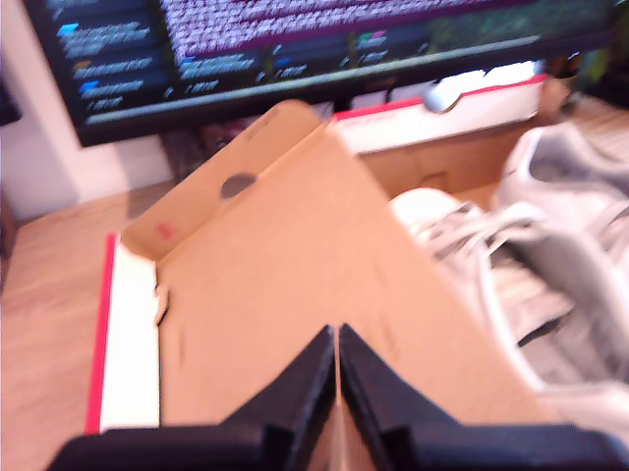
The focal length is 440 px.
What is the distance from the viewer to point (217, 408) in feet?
0.85

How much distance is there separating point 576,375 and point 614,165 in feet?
0.61

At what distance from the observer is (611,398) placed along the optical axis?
0.18m

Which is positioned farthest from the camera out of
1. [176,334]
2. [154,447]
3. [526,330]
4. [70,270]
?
[70,270]

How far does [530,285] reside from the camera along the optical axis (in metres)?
0.29

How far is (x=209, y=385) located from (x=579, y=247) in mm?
234

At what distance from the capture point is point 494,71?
0.47 meters

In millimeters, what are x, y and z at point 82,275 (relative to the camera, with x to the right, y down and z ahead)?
(-235, 30, 432)

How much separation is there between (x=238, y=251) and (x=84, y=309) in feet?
0.53

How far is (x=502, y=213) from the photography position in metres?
0.28

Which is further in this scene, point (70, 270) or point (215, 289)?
point (70, 270)

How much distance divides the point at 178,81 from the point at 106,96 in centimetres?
6.1

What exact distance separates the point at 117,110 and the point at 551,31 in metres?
0.44

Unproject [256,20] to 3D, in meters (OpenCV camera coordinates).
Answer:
(-0.060, -0.193, 0.383)

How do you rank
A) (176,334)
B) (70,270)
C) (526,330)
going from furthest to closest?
1. (70,270)
2. (176,334)
3. (526,330)

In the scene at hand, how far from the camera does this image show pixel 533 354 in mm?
277

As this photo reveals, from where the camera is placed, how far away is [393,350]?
21.0 cm

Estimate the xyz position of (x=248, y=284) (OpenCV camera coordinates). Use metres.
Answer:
(-0.055, 0.028, 0.314)

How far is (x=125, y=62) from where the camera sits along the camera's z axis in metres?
0.37

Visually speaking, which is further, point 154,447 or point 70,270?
point 70,270

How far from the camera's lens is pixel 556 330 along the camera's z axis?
0.28m

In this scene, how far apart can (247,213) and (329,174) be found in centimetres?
8.6

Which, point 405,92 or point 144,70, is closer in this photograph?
point 144,70
